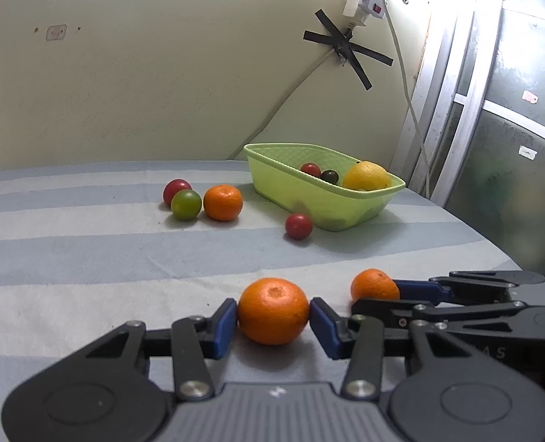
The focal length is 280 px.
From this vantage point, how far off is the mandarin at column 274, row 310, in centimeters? approx. 13.3 cm
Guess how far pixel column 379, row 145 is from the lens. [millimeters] approx. 647 mm
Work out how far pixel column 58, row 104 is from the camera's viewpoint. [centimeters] approx. 31.5 cm
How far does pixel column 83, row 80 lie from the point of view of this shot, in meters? approx. 0.319 m
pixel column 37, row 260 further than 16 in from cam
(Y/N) N
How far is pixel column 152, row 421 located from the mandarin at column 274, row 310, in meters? approx. 0.092 m
